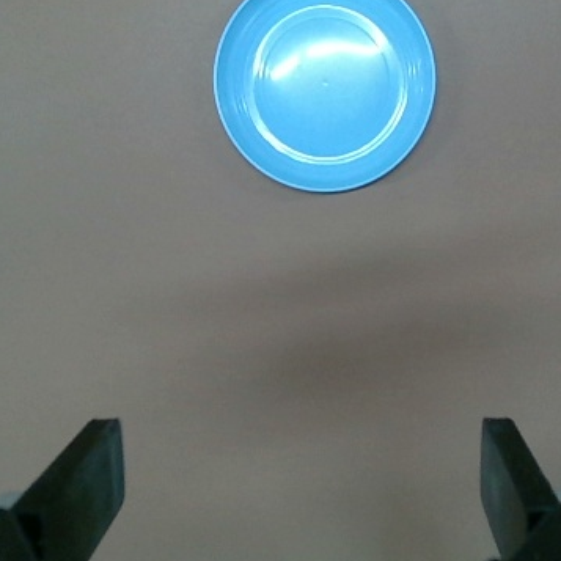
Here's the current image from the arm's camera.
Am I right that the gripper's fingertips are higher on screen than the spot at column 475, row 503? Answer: Yes.
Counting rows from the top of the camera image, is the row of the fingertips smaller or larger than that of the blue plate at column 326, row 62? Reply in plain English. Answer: The row number is larger for the fingertips.
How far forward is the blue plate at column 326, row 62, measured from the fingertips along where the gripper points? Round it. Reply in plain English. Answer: I'd say 41 centimeters.
